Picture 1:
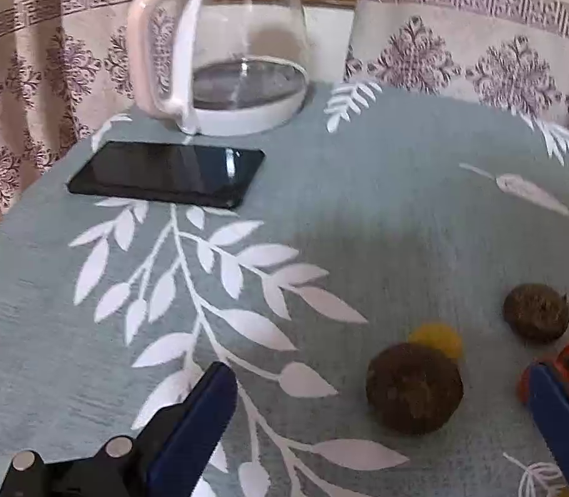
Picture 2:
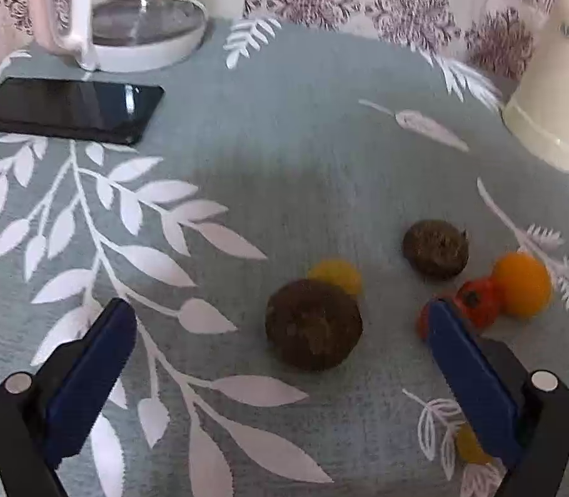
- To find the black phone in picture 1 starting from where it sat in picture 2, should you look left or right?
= right
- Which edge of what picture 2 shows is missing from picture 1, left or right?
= right
